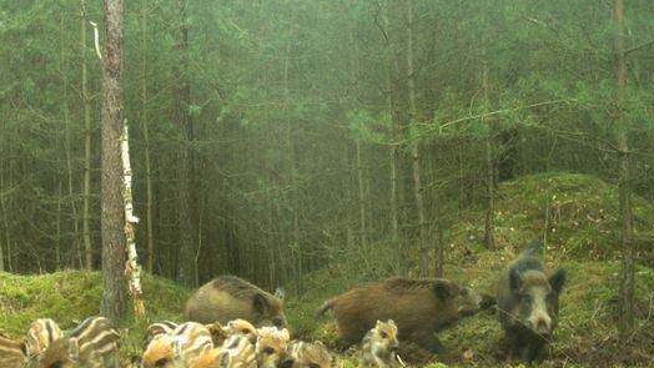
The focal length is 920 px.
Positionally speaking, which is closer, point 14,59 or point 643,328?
point 643,328

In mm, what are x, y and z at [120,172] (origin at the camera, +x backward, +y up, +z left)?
(-13484, 166, 3046)

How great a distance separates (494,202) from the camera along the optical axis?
19249mm

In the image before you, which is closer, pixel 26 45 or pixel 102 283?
pixel 102 283

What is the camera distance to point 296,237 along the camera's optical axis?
18718 mm

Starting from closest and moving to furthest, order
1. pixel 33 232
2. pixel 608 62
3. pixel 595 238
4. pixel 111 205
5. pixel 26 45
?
pixel 608 62, pixel 111 205, pixel 595 238, pixel 26 45, pixel 33 232

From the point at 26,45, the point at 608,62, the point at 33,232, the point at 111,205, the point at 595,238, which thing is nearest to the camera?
the point at 608,62

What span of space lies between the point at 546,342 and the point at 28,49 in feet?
44.3

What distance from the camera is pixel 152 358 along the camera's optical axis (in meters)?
5.58

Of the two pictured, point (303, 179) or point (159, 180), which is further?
point (159, 180)

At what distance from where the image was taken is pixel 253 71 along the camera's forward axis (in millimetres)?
18919

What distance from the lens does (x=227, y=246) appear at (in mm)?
26502

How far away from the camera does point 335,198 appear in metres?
19.2

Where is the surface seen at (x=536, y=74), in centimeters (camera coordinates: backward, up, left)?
(-1026, 123, -234)

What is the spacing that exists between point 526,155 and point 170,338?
65.4 feet

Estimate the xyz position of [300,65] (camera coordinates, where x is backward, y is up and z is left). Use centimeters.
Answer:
(-1844, 239, 54)

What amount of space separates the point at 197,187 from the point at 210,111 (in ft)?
7.75

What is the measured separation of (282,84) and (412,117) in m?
5.67

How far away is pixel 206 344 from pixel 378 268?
9.95m

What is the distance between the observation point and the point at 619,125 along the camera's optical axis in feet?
32.5

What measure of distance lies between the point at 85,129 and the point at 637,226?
1079 cm

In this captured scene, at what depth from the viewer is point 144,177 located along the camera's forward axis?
23544 millimetres

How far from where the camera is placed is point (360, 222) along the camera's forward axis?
59.5 feet
